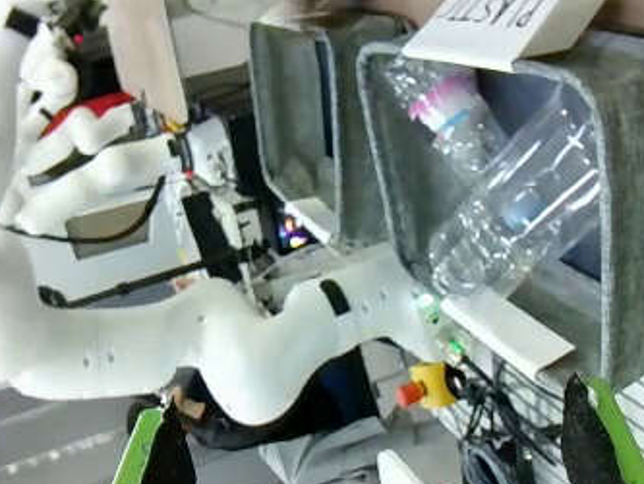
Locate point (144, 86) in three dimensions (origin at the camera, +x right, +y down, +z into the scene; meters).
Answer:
(-0.599, -0.521, 2.272)

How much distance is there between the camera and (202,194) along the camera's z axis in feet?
6.783

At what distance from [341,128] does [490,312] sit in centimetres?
23.1

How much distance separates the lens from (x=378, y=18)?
671 mm

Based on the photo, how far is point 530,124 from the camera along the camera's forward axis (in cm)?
48.0

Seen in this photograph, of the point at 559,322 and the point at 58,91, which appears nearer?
the point at 559,322

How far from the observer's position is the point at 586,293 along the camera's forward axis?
52.2 cm

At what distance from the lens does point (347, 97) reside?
25.69 inches

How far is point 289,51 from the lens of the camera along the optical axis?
0.849 metres

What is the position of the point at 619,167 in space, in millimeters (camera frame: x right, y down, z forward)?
(158, -40, 349)

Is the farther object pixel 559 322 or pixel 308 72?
pixel 308 72

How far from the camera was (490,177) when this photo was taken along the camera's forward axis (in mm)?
519

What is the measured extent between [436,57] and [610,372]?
236 millimetres

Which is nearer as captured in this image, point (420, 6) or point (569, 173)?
point (569, 173)

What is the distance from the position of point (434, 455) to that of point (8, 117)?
0.910 m

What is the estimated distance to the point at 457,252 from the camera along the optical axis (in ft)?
1.860

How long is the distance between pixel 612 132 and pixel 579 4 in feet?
0.346

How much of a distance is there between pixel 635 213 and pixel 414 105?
24.1cm

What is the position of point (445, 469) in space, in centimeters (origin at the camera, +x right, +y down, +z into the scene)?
(21.1, 39.1, 115.4)

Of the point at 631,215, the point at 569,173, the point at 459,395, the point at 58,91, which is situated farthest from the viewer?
the point at 58,91

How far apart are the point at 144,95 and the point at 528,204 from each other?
2.037 metres

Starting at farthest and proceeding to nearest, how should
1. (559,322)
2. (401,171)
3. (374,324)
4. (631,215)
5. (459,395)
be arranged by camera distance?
(459,395) > (374,324) > (401,171) > (559,322) > (631,215)

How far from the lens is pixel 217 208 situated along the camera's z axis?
2.080 metres
